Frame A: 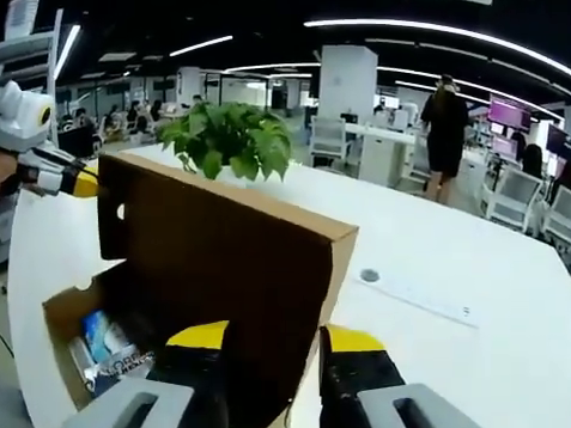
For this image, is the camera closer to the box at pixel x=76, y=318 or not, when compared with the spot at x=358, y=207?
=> Yes
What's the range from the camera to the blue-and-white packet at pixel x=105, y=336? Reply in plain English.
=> Approximately 243 mm.
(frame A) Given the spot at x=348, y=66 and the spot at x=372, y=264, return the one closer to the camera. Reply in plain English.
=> Should be the spot at x=372, y=264.
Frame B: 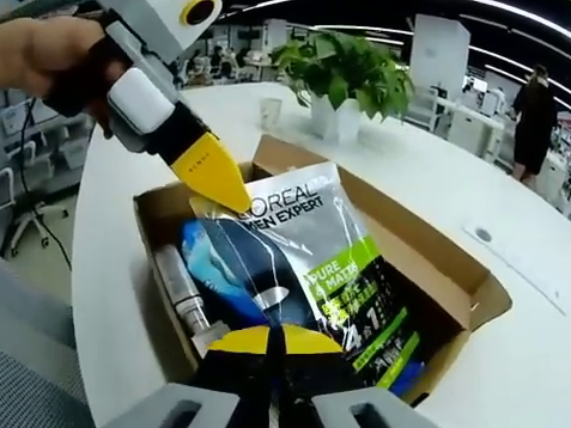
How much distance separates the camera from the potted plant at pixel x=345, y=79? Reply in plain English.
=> I'd say 509 mm.
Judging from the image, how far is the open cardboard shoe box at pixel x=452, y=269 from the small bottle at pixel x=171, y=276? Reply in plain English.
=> Approximately 327 mm.
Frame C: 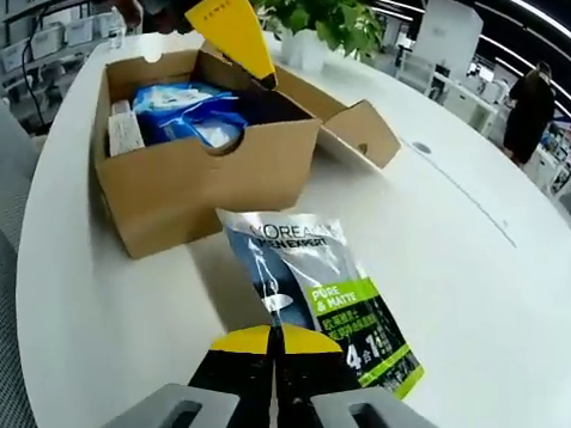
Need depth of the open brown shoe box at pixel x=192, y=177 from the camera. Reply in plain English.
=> Depth: 145 mm.
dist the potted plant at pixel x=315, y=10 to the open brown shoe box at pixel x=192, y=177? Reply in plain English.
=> About 623 mm.
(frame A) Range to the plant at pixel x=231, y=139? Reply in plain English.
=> The plant at pixel x=231, y=139 sits about 591 mm away.
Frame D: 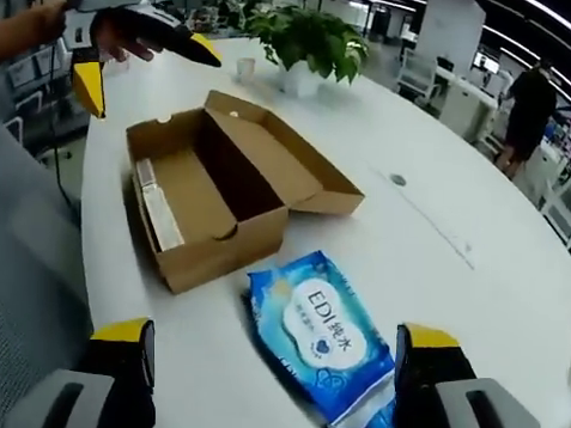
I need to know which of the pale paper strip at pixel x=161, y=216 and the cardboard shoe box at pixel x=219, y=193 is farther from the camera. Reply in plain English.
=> It would be the cardboard shoe box.
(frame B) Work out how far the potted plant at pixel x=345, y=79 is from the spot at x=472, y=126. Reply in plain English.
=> Somewhere around 2737 mm.
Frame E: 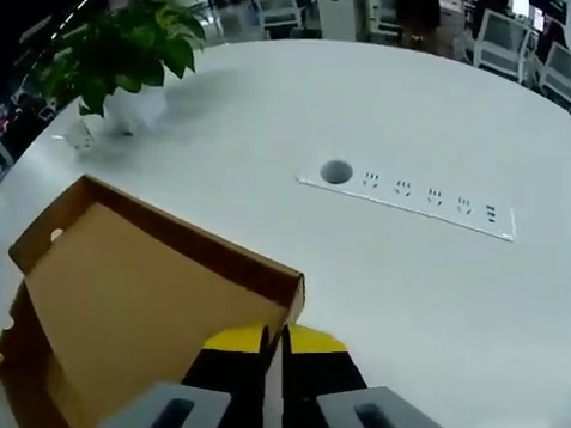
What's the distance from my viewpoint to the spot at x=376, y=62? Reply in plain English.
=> It's about 528 mm away.
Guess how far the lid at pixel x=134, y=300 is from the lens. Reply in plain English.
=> I'd estimate 163 mm.
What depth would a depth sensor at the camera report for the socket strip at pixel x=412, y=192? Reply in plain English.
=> 285 mm, roughly.
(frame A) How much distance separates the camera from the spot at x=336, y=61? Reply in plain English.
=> The spot at x=336, y=61 sits about 4906 mm away.
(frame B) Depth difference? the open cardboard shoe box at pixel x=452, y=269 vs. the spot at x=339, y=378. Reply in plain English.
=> The open cardboard shoe box at pixel x=452, y=269 is 201 mm farther back.
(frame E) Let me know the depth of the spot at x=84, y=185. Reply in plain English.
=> It's 232 mm away.
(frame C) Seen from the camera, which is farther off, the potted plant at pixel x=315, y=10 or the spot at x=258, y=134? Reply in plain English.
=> The potted plant at pixel x=315, y=10, it's more distant.
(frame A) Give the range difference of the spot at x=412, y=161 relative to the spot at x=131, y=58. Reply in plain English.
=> Approximately -1571 mm.
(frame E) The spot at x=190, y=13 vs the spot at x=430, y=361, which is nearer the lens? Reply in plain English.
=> The nearer one is the spot at x=430, y=361.
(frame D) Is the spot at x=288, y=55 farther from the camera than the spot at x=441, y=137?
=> No
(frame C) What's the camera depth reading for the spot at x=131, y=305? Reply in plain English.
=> It's 141 mm away.
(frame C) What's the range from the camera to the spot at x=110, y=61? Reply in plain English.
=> Close to 563 mm.
